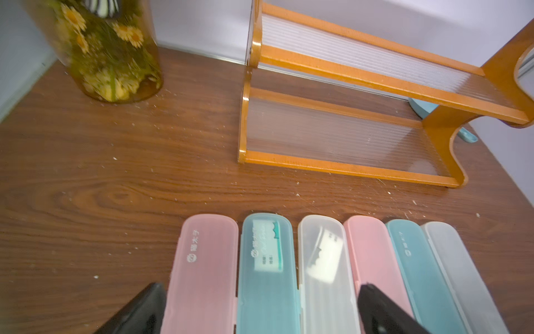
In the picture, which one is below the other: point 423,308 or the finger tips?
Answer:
point 423,308
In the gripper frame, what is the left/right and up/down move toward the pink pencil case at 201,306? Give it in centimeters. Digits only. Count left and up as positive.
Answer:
[7, -12]
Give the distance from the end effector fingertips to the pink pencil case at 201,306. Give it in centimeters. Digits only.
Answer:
16
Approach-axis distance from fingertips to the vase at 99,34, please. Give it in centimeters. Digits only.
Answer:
26
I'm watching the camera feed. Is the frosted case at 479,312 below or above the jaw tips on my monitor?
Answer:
below
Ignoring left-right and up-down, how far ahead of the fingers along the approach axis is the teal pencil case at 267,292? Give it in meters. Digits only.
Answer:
0.09
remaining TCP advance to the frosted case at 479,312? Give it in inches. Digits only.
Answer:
4
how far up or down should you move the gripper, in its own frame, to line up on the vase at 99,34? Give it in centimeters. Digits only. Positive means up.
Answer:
14
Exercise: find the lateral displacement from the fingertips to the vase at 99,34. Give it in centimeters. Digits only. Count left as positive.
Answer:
24
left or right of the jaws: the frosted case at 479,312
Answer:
right
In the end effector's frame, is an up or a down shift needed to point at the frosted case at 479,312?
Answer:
down
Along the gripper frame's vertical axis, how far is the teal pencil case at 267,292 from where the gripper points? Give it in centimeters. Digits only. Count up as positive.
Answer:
-13
